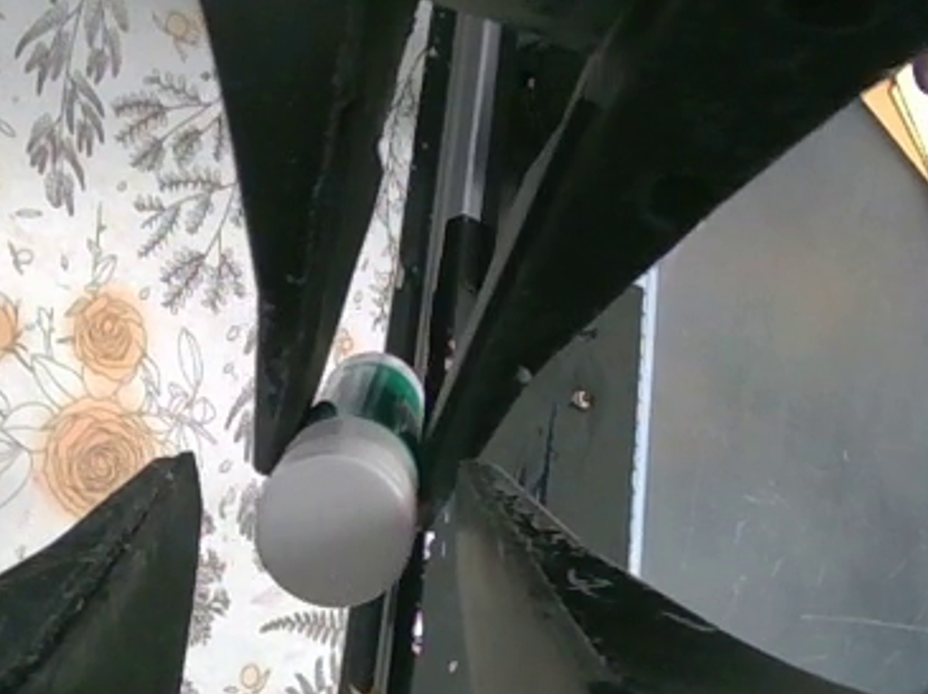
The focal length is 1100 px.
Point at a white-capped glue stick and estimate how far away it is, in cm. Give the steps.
Position in the image: (336, 502)
Edge pixels: (271, 474), (418, 484)
Span in pixels = √((418 − 271)² + (484 − 474)²) = 147 px
Physical span ≈ 1.9 cm
Depth = focal length × physical span / span in pixels = 1100 × 1.9 / 147 = 14.2 cm
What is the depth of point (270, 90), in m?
0.12
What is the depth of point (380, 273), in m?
0.44
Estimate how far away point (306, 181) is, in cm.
12.9
